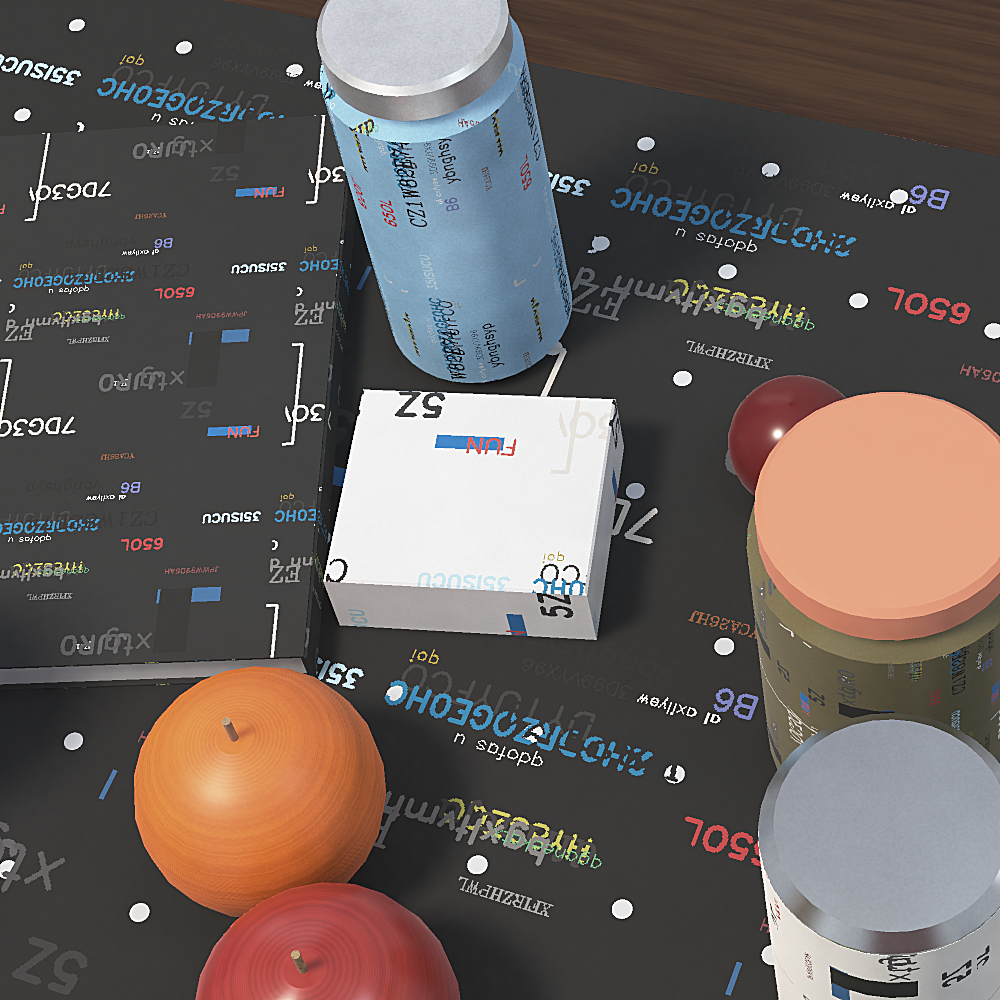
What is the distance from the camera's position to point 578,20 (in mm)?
1974

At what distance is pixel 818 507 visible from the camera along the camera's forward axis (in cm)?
68.5

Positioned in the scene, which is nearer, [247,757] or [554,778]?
[247,757]

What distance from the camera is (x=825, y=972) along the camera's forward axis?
2.150 feet

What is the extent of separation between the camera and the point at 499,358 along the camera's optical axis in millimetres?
871

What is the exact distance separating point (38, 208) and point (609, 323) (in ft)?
0.70

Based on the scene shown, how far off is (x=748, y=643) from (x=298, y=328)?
194 mm

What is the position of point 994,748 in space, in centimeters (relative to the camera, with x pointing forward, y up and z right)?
(74.1, -7.1, 14.1)

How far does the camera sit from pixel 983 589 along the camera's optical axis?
66.8 centimetres

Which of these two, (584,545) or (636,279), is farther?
(636,279)

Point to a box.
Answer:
(477, 514)

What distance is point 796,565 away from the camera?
2.220ft

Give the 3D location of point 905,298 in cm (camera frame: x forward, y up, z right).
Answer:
(88.2, 6.8, 13.7)

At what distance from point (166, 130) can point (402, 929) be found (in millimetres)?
356

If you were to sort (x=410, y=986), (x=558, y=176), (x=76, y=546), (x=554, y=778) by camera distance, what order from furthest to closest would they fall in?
1. (x=558, y=176)
2. (x=76, y=546)
3. (x=554, y=778)
4. (x=410, y=986)

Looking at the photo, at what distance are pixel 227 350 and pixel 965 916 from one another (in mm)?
365

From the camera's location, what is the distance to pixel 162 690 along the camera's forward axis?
839 millimetres

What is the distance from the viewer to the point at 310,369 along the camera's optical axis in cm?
88.2
